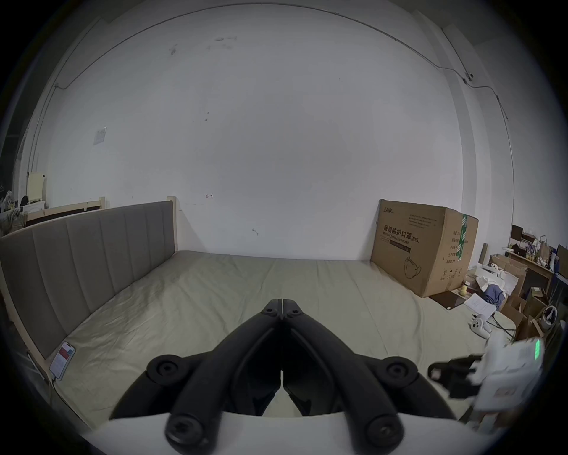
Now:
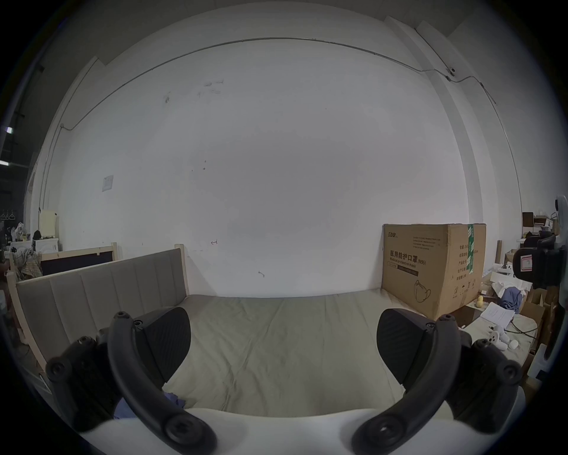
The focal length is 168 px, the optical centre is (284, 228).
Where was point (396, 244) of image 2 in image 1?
[391, 220]
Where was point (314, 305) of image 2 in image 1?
[306, 268]
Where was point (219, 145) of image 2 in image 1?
[225, 98]
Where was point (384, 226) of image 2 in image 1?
[381, 201]
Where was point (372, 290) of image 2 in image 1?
[362, 261]
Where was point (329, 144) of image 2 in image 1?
[338, 112]
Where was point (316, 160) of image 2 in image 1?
[323, 125]
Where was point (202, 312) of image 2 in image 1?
[192, 268]
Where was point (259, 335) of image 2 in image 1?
[253, 292]
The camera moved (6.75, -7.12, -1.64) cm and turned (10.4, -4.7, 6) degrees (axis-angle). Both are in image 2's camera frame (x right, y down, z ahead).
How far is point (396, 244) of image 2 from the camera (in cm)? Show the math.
Match in image 1: (391, 220)
Lens distortion: too large to triangulate
Depth by eye ≈ 98.3 cm
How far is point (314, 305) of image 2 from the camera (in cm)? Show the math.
Match in image 1: (306, 268)
Lens distortion: too large to triangulate
Depth by eye ≈ 96.1 cm
